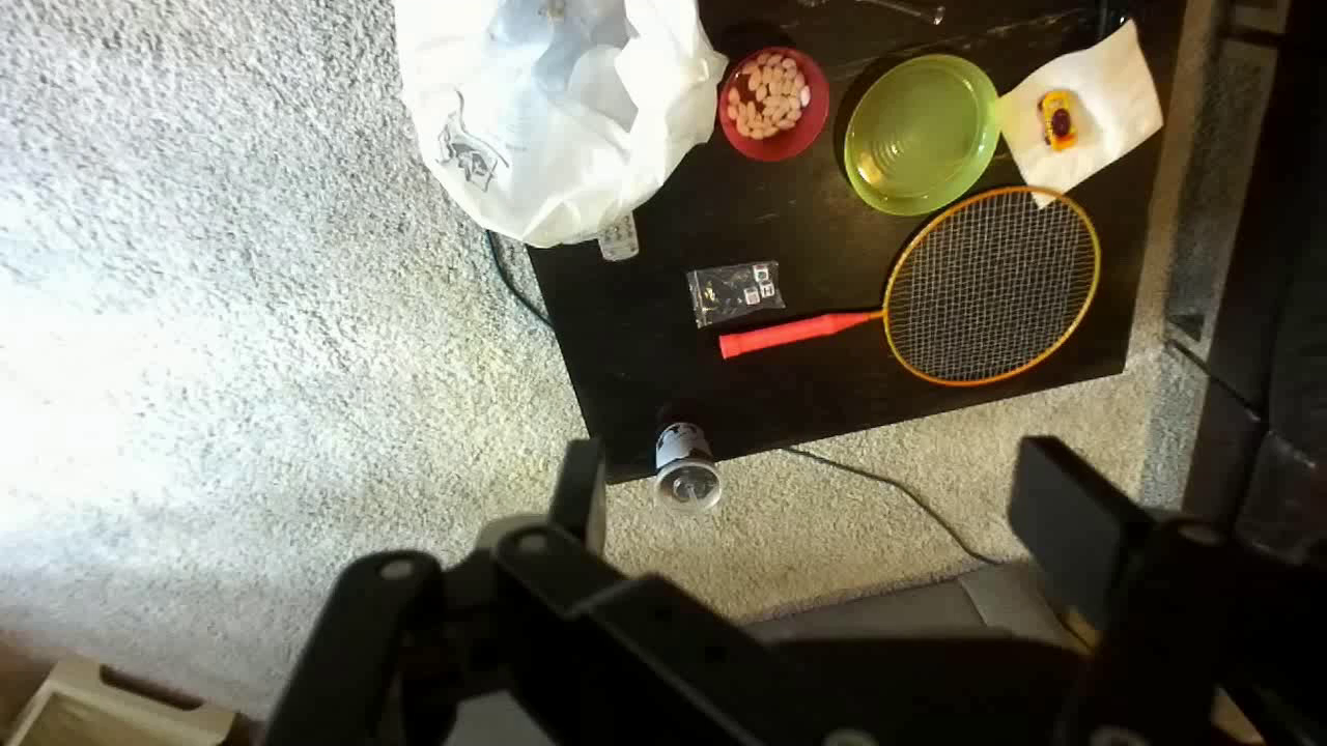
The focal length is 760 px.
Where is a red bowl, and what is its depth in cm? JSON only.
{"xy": [772, 104], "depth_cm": 86.4}
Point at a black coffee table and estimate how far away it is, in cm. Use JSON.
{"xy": [643, 342], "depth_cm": 103.1}
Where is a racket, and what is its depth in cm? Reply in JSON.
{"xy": [990, 285], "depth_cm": 102.8}
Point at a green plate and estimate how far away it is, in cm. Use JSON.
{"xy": [922, 136], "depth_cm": 90.5}
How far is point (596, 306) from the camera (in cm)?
99.4
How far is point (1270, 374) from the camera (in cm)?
144.9
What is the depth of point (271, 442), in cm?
149.4
